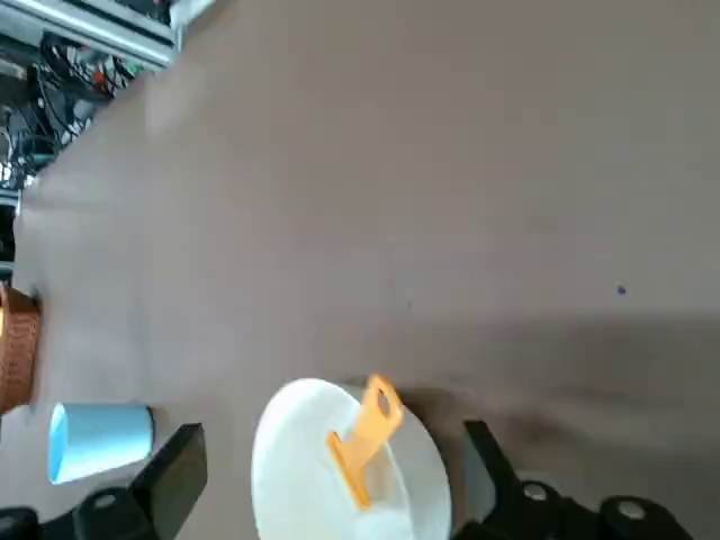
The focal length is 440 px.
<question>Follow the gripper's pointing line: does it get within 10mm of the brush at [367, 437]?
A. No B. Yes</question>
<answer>A</answer>
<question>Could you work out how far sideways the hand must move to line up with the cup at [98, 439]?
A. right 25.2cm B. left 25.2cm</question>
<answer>B</answer>
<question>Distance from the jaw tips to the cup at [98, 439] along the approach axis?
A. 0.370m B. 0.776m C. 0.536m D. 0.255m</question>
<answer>D</answer>
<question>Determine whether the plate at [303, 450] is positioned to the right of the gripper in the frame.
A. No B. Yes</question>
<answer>A</answer>
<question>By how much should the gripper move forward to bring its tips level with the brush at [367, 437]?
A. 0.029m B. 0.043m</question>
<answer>B</answer>
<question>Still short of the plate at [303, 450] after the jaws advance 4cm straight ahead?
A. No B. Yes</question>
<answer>B</answer>
